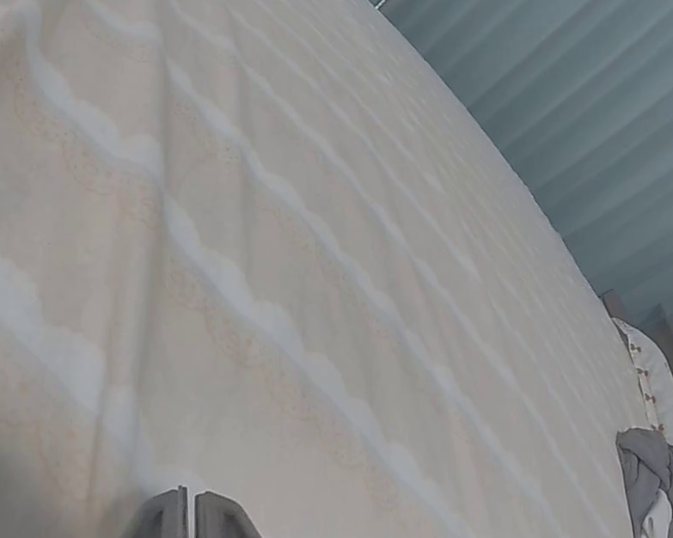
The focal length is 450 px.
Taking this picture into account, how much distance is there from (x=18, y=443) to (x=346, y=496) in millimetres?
118

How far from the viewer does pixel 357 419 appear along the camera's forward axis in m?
0.184

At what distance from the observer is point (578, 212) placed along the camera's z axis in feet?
5.014

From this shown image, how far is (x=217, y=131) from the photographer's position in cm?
20.8

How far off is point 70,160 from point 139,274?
0.049 metres

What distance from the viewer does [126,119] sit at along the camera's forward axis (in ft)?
0.532

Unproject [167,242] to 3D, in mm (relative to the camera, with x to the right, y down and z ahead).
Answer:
(-59, -10, 148)

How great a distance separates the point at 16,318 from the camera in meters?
0.094

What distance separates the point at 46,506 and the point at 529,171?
5.304 feet

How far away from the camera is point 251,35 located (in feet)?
1.033

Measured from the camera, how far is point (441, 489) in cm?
20.9

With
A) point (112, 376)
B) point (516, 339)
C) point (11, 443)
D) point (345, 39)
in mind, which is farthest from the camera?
point (345, 39)

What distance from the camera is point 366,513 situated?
0.162 m

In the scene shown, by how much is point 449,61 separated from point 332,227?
4.294 ft

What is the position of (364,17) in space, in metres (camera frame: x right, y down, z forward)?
(0.073, -0.464, 0.792)

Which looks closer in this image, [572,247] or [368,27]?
[368,27]

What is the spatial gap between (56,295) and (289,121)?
0.204 m

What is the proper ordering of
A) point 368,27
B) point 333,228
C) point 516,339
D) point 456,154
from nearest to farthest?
point 333,228
point 516,339
point 456,154
point 368,27

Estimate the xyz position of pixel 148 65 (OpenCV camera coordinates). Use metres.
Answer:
(-0.086, -0.101, 0.191)

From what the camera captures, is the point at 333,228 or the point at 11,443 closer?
the point at 11,443

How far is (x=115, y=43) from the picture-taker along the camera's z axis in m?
0.184

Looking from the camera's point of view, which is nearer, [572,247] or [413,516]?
[413,516]
